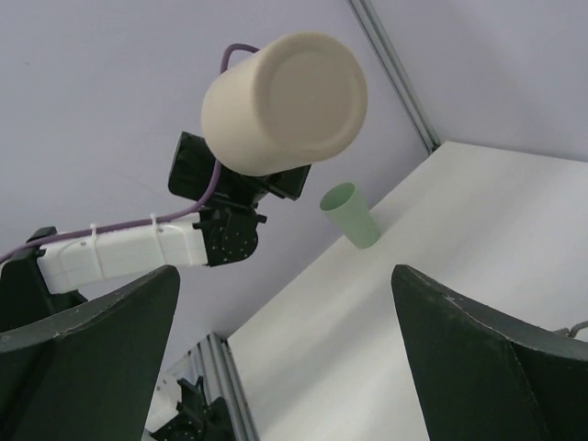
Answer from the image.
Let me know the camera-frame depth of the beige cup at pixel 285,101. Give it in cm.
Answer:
Roughly 17.3 centimeters
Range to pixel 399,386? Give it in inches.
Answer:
Roughly 19.8 inches
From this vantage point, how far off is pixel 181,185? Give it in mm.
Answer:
Roughly 386 millimeters
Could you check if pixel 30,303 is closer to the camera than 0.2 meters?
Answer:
No
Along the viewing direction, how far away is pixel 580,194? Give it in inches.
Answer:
Roughly 21.6 inches
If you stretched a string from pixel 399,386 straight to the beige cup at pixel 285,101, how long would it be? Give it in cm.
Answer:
Roughly 46.2 centimeters
